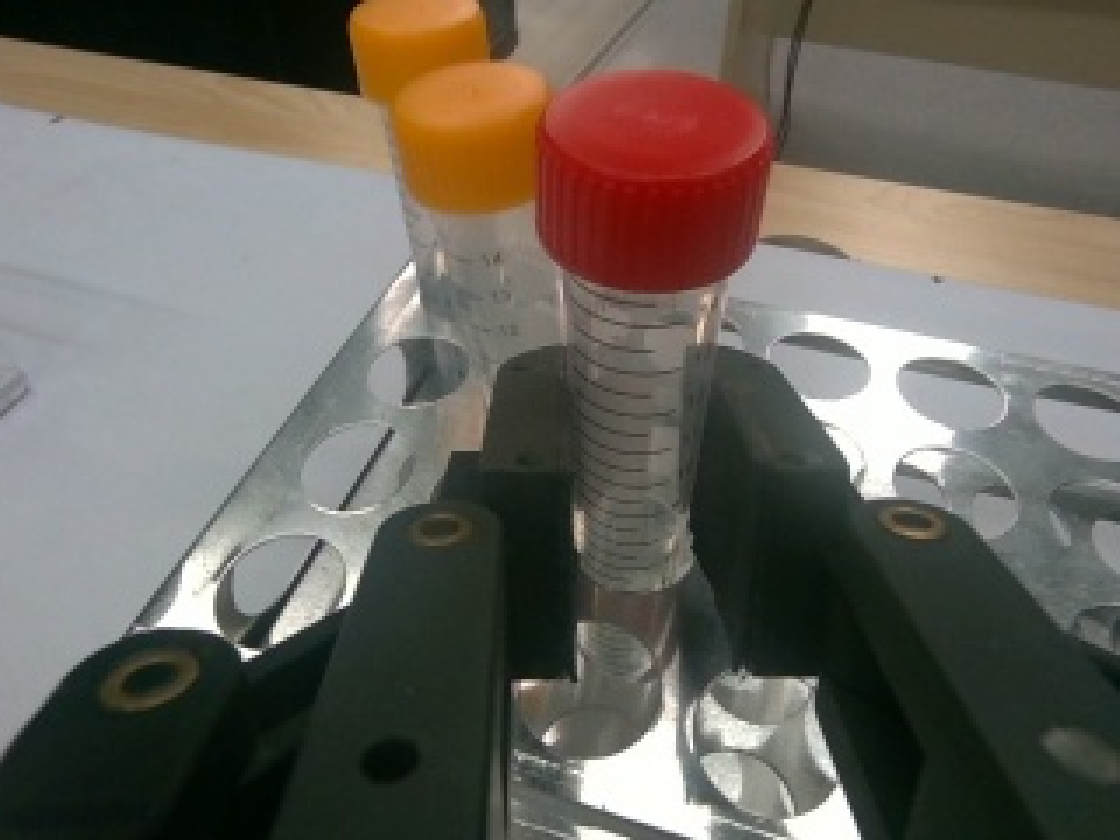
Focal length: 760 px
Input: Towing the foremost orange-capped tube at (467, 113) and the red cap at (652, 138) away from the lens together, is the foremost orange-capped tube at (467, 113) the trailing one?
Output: no
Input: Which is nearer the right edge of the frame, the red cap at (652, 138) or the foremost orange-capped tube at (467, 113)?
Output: the red cap
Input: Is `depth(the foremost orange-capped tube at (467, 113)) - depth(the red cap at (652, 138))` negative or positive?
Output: positive
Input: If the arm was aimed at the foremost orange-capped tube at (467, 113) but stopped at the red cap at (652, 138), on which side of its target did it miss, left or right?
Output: right
